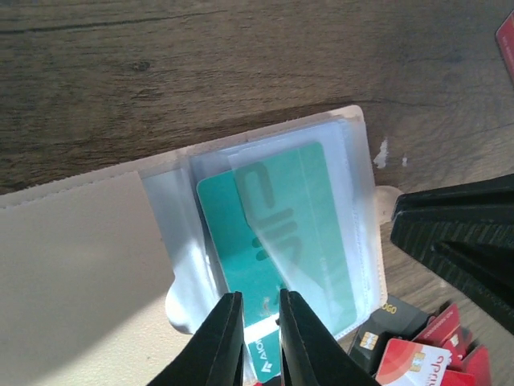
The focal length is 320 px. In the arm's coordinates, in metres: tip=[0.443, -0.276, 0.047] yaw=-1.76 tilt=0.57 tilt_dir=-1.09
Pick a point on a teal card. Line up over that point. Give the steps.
Teal card: at (268, 209)
Going straight down, the gripper lands at: (235, 286)
Gap right in the picture ≈ 0.014 m
Gap up in the picture ≈ 0.027 m
Picture right, in the arm's axes = (cos(yaw), sin(yaw)) = (cos(-1.76), sin(-1.76)) = (-0.188, -0.982)
Picture up, in the arm's axes = (-sin(yaw), cos(yaw)) = (0.982, -0.188)
Move = gap right · picture right + gap up · picture up = 0.014 · (-0.188, -0.982) + 0.027 · (0.982, -0.188) = (0.024, -0.019) m
New position = tip + move = (0.443, -0.276) + (0.024, -0.019) = (0.467, -0.295) m
Distance to move = √(0.024² + (-0.019)²) = 0.031 m
Lined up already (within 0.02 m)? 0.031 ≥ 0.02, so no
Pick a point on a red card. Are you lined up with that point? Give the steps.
Red card: at (475, 363)
Going straight down, the gripper lands at: (235, 286)
Gap right in the picture ≈ 0.182 m
Gap up in the picture ≈ -0.093 m
Picture right, in the arm's axes = (cos(yaw), sin(yaw)) = (cos(-1.76), sin(-1.76)) = (-0.188, -0.982)
Picture up, in the arm's axes = (-sin(yaw), cos(yaw)) = (0.982, -0.188)
Move = gap right · picture right + gap up · picture up = 0.182 · (-0.188, -0.982) + (-0.093) · (0.982, -0.188) = (-0.126, -0.161) m
New position = tip + move = (0.443, -0.276) + (-0.126, -0.161) = (0.317, -0.437) m
Distance to move = √((-0.126)² + (-0.161)²) = 0.204 m
Lined up (within 0.02 m)? 0.204 ≥ 0.02, so no
